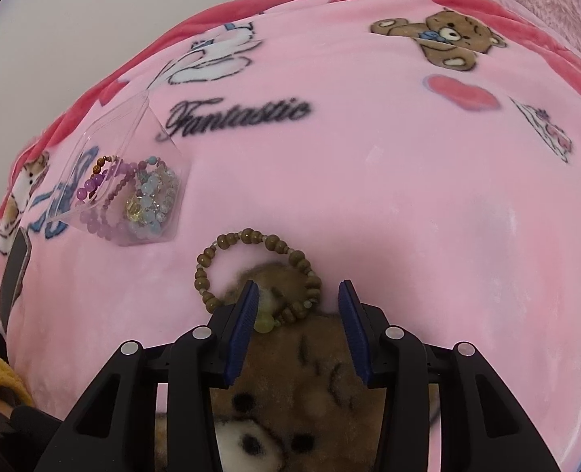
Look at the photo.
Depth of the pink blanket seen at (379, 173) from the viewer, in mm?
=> Approximately 146 mm.
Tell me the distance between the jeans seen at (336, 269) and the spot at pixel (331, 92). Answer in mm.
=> No jeans visible.
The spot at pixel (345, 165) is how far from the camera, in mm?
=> Approximately 155 mm.
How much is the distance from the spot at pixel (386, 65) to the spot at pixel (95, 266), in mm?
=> Approximately 344 mm.
